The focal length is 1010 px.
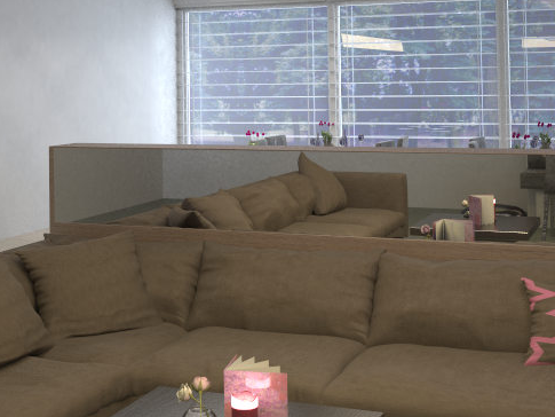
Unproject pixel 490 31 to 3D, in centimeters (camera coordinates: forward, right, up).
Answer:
(1007, 213, 176)

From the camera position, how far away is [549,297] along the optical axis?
129 inches

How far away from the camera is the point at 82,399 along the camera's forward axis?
10.1ft

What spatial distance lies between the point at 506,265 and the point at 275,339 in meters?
0.81

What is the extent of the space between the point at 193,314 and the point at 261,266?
1.00 feet

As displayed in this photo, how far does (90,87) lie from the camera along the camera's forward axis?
9.48 m

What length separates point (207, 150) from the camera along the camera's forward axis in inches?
159

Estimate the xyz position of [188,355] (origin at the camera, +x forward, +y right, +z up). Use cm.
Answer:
(336, -29, -47)

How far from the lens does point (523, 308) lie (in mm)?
3354

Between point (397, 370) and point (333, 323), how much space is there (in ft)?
1.46

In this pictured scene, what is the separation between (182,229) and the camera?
413 cm

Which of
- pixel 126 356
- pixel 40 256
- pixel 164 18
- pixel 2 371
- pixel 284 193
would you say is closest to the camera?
pixel 2 371

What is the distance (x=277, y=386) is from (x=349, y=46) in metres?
8.34

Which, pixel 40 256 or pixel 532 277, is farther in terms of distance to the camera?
pixel 40 256

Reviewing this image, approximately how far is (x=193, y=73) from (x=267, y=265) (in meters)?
7.78

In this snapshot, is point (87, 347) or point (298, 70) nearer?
point (87, 347)

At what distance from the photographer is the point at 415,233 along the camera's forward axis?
380 centimetres

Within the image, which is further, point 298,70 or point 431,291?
point 298,70

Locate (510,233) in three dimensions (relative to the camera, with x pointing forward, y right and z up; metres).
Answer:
(3.68, 0.82, -0.08)

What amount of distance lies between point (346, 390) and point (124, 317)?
95 centimetres

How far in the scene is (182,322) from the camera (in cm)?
377

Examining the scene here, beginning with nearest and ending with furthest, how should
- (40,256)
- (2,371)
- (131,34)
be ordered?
(2,371) < (40,256) < (131,34)

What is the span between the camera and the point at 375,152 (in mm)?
3813
